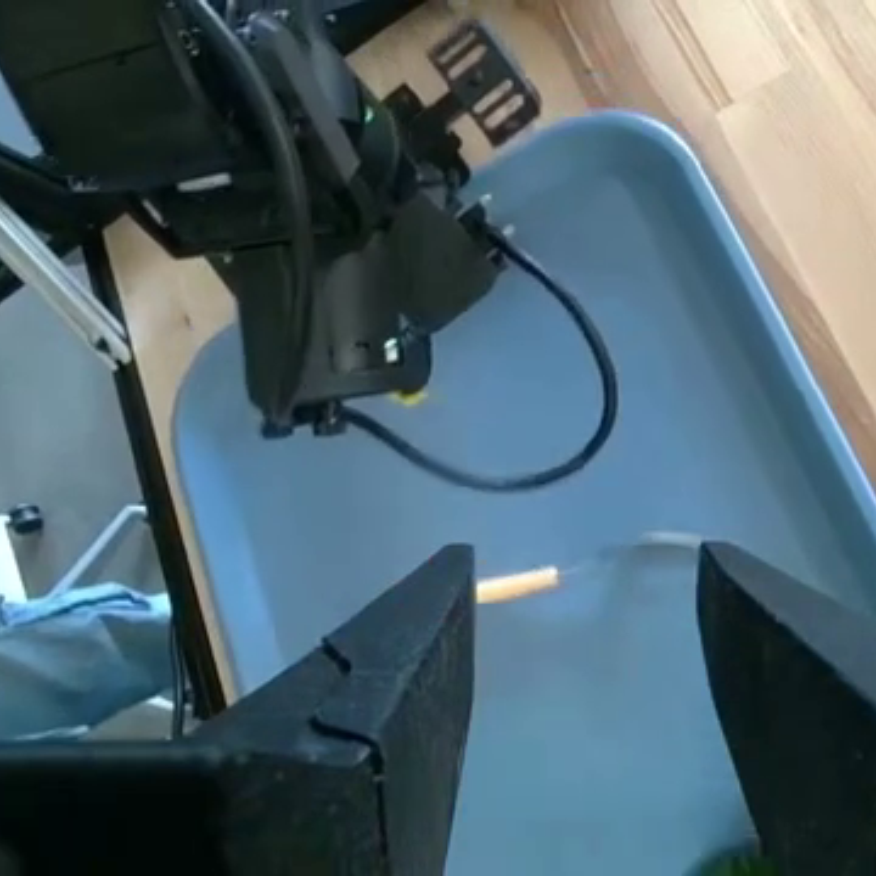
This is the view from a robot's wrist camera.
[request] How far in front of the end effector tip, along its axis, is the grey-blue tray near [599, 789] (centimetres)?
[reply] 21.0cm ahead.
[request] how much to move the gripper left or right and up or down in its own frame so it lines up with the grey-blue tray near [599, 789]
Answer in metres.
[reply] The alignment correction needed for the grey-blue tray near [599, 789] in the gripper's own frame is 0.028m to the right and 0.246m down.
